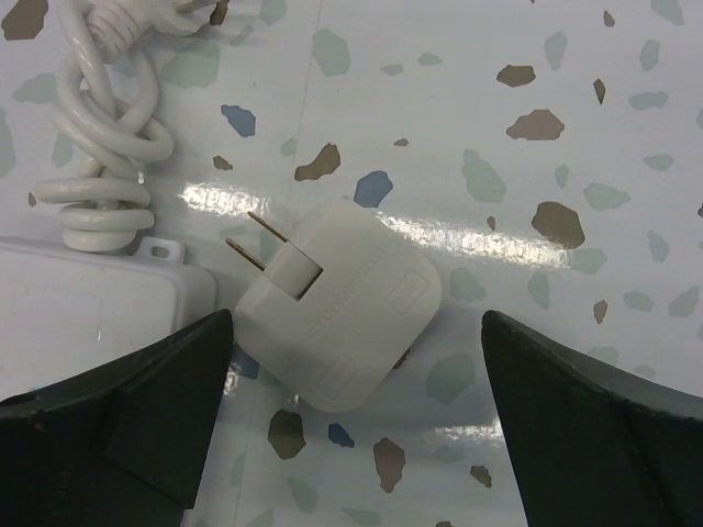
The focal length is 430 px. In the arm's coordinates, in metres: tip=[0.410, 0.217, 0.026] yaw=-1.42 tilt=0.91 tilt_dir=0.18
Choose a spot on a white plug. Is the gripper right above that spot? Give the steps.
White plug: pixel (341, 313)
Where the gripper would land: (356, 321)
Gap right in the image ≈ -0.004 m
Gap up in the image ≈ 0.004 m
Image right, in the arm's axes = (cos(yaw), sin(yaw)) = (cos(-1.42), sin(-1.42)) = (0.150, -0.989)
Image up, in the arm's axes = (-sin(yaw), cos(yaw)) = (0.989, 0.150)
Move = gap right · image right + gap up · image up = -0.004 · (0.150, -0.989) + 0.004 · (0.989, 0.150) = (0.003, 0.005) m
Target = tip + move = (0.410, 0.217) + (0.003, 0.005) = (0.413, 0.222) m
Length of the move = √(0.003² + 0.005²) = 0.006 m
Lined up (within 0.02 m)? 0.006 < 0.02, so yes
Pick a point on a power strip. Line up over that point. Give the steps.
Power strip: pixel (99, 307)
Where the gripper would land: (356, 321)
Gap right in the image ≈ -0.079 m
Gap up in the image ≈ 0.006 m
Image right, in the arm's axes = (cos(yaw), sin(yaw)) = (cos(-1.42), sin(-1.42)) = (0.150, -0.989)
Image up, in the arm's axes = (-sin(yaw), cos(yaw)) = (0.989, 0.150)
Move = gap right · image right + gap up · image up = -0.079 · (0.150, -0.989) + 0.006 · (0.989, 0.150) = (-0.006, 0.079) m
Target = tip + move = (0.410, 0.217) + (-0.006, 0.079) = (0.404, 0.296) m
Length of the move = √((-0.006)² + 0.079²) = 0.079 m
Lined up before moving (within 0.02 m)? 0.079 ≥ 0.02, so no
